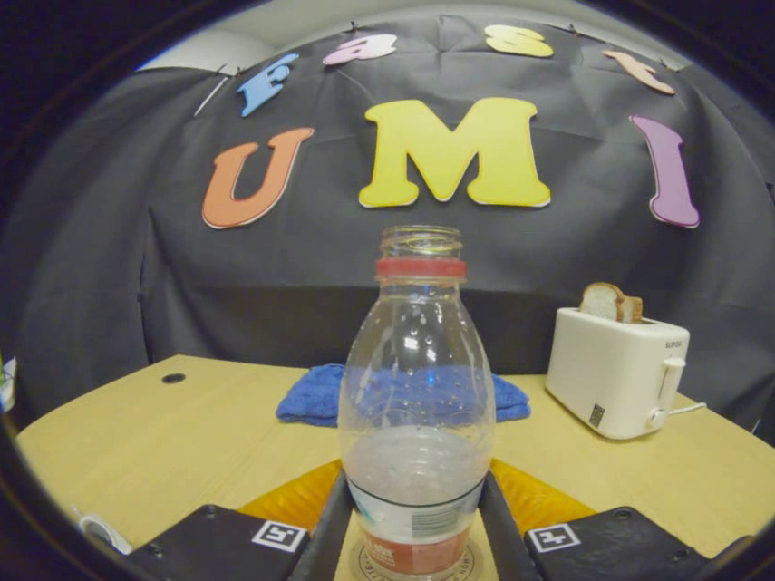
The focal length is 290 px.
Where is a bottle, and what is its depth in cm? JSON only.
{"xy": [414, 415], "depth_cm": 9.0}
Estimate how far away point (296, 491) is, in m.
0.096
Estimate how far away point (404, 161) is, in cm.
45.5
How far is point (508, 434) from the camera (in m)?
0.339
